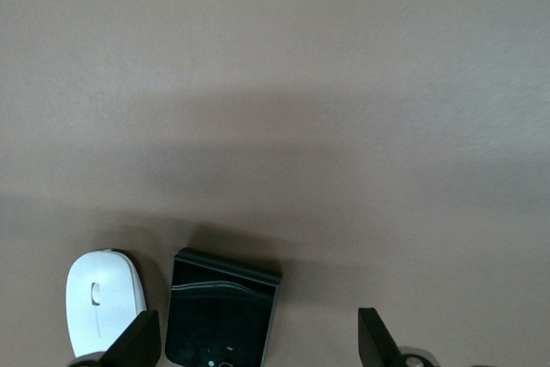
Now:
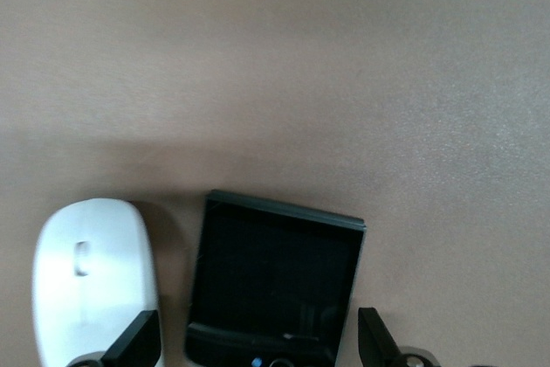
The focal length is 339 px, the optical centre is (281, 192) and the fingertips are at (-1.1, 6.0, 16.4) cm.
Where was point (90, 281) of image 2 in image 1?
[101, 308]
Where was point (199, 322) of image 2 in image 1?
[173, 337]
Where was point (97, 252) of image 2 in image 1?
[105, 290]
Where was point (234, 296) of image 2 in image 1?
[195, 322]
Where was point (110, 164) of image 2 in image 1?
[111, 224]
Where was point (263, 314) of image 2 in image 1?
[213, 334]
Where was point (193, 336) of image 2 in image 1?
[169, 345]
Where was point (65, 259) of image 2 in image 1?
[84, 293]
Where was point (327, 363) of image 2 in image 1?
out of view
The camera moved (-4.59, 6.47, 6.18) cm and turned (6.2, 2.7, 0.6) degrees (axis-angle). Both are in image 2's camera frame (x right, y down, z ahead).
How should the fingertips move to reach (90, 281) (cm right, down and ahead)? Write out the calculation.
In image 1: (101, 308)
Lens distortion: small
Without the rotation = (101, 308) rotated by (-6.2, -2.7, -0.6) degrees = (73, 357)
Shift in y = 357 - 281 = 76 px
Pixels from centre = 357 - 192 = 165 px
Depth = (focal length * move down - pixels from centre * move ahead) / shift = (339 * 6.47 - 165 * 6.18) / 76 = (2193.33 - 1019.7) / 76 = 1173.63 / 76 = 15.4 cm
Right of the camera = (x - centre x) * depth / focal length = (90 - 281) * 15.4 / 339 = -8.7 cm
Down from the camera = (y - centre y) * depth / focal length = (281 - 192) * 15.4 / 339 = 4.0 cm
Offset = (right, down, depth) - fingertips = (-8.7, 4.0, 15.4) - (-1.1, 6.0, 16.4) = (-7.6, -2.0, -1.0) cm
If I closed now, would that point be between the fingertips? no
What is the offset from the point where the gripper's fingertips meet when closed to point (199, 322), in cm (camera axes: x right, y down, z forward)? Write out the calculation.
In image 1: (173, 337)
Lens distortion: small
Without the rotation = (173, 337) rotated by (-6.2, -2.7, -0.6) degrees = (150, 387)
Shift in y = 387 - 322 = 65 px
Pixels from centre = 387 - 192 = 195 px
Depth = (focal length * move down - pixels from centre * move ahead) / shift = (339 * 6.47 - 195 * 6.18) / 65 = (2193.33 - 1205.1) / 65 = 988.23 / 65 = 15.2 cm
Right of the camera = (x - centre x) * depth / focal length = (199 - 281) * 15.2 / 339 = -3.7 cm
Down from the camera = (y - centre y) * depth / focal length = (322 - 192) * 15.2 / 339 = 5.8 cm
Offset = (right, down, depth) - fingertips = (-3.7, 5.8, 15.2) - (-1.1, 6.0, 16.4) = (-2.6, -0.2, -1.2) cm
If I closed now, would that point be between the fingertips? maybe
